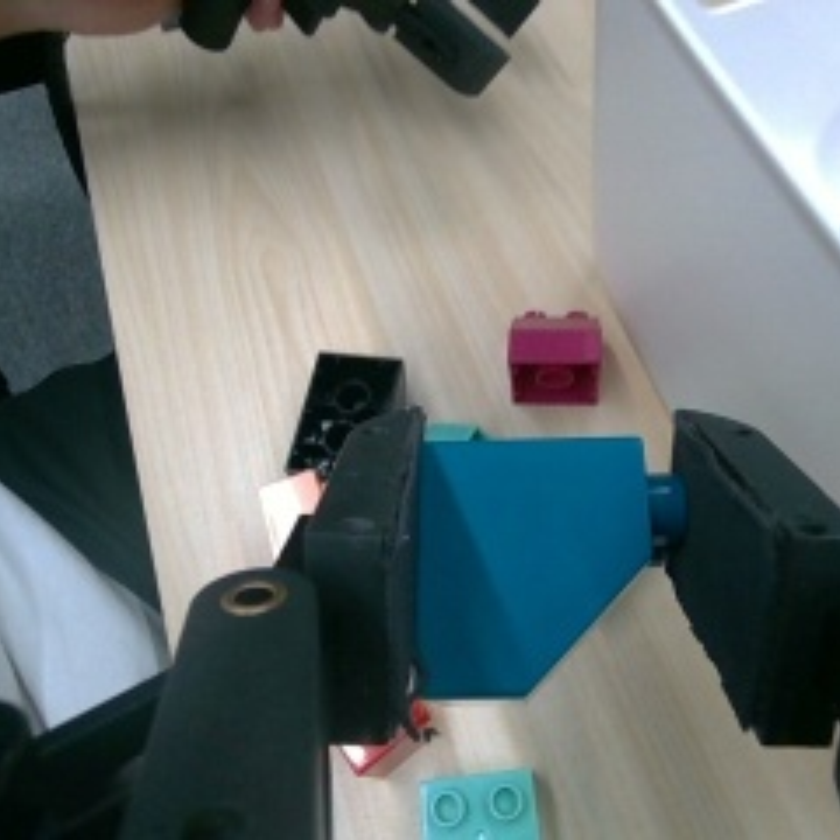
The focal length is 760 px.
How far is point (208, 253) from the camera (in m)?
0.33
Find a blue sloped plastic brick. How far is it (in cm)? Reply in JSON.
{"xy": [537, 533], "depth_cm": 9.7}
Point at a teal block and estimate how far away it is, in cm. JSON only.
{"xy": [481, 806], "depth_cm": 20.7}
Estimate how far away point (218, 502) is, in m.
0.28
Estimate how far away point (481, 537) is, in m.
0.10
